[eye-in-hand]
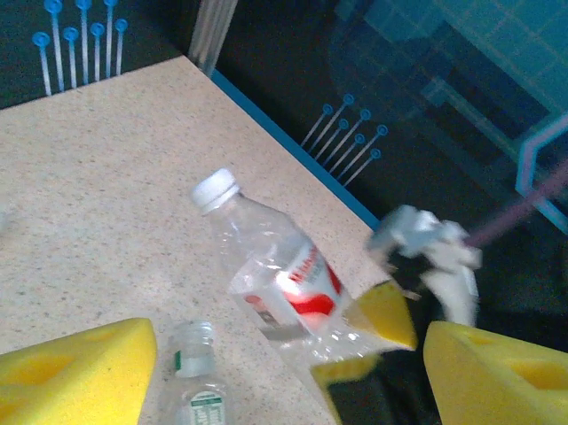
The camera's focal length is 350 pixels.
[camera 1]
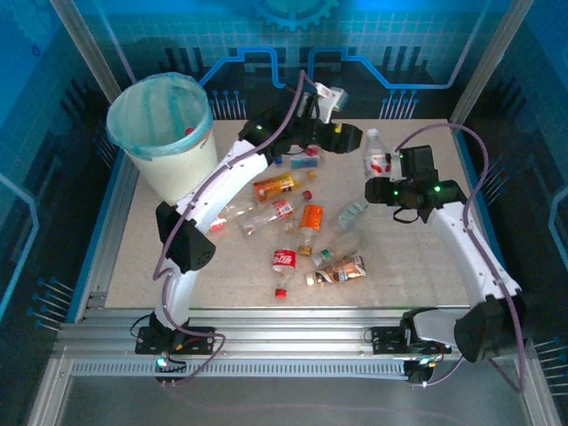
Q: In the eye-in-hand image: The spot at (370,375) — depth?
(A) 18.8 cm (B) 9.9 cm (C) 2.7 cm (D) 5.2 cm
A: A
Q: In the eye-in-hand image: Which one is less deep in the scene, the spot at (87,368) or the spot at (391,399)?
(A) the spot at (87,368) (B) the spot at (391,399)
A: A
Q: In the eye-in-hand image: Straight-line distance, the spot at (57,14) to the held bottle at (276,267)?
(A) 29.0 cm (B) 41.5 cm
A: B
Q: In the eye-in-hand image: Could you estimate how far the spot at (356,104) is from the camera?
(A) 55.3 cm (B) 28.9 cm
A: A
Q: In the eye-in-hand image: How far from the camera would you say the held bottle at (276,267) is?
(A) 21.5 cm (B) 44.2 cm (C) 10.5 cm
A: A
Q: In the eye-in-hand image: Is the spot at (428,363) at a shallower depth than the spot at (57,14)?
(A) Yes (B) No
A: A
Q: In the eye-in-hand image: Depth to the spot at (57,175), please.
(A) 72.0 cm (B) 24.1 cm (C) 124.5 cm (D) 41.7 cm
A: D
